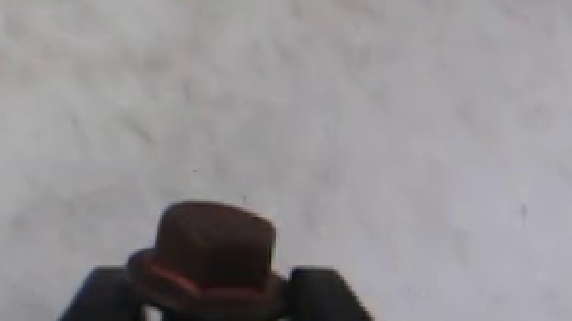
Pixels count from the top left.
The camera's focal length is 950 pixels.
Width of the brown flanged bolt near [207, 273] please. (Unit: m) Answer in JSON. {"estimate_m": 0.015}
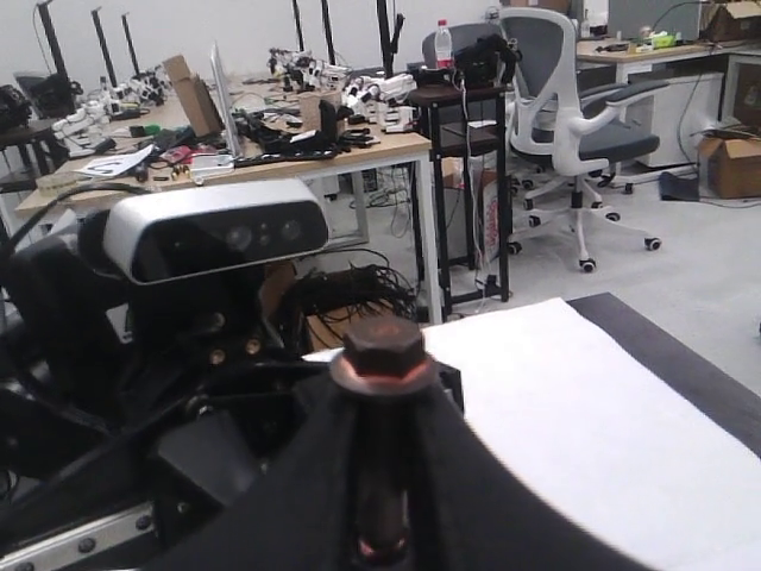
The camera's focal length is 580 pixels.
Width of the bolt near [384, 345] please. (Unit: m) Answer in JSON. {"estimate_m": 0.015}
